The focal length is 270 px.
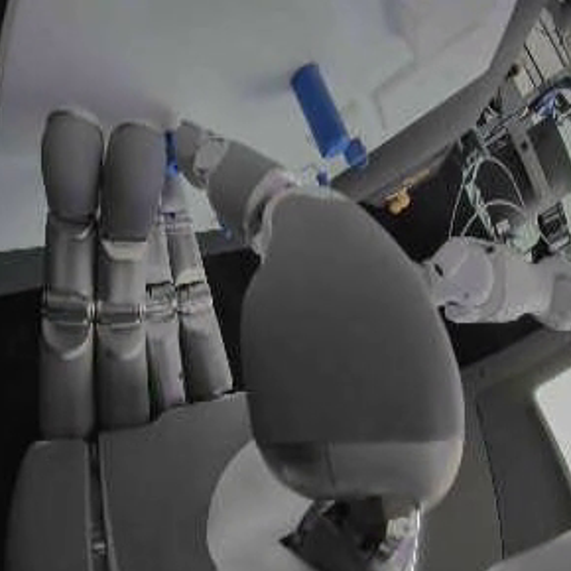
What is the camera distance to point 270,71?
114 mm

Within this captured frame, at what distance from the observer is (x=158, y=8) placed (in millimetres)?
59

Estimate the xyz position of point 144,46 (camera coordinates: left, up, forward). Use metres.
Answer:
(0.048, 0.068, 0.068)

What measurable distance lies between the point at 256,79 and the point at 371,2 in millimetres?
69

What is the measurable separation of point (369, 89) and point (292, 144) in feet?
0.241

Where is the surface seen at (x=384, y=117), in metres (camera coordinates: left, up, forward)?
(-0.109, 0.135, 0.246)

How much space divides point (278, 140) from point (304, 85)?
8.1cm

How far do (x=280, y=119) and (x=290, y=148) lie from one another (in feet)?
0.181

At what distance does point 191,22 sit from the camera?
0.230 ft

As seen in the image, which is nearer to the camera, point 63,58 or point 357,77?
point 63,58

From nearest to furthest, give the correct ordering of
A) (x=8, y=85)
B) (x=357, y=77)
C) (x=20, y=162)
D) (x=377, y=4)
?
(x=8, y=85) → (x=20, y=162) → (x=377, y=4) → (x=357, y=77)

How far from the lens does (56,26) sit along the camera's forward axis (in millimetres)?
42

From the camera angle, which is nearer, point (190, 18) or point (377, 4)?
point (190, 18)

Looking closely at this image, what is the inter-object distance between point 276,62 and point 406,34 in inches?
3.96

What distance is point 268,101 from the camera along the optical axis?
13.6cm

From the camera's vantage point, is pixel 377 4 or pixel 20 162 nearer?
pixel 20 162

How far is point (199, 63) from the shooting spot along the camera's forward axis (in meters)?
0.088

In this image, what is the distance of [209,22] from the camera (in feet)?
0.240

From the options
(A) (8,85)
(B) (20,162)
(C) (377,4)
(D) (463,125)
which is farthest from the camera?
(D) (463,125)

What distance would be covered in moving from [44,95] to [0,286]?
0.234 m

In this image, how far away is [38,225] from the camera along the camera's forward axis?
0.400 ft

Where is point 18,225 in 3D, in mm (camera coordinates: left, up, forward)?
(169, 26, 109)

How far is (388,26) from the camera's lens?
4.81 inches
